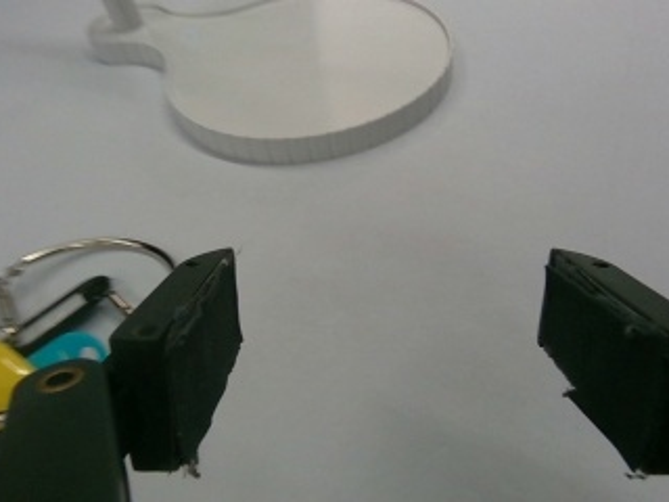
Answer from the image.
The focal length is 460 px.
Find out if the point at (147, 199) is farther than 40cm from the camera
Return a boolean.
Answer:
false
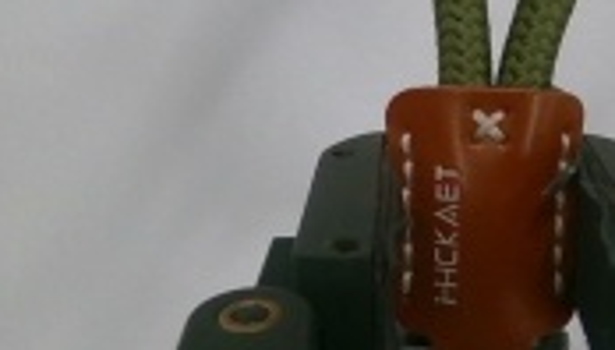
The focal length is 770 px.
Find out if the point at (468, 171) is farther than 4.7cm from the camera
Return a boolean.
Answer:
true
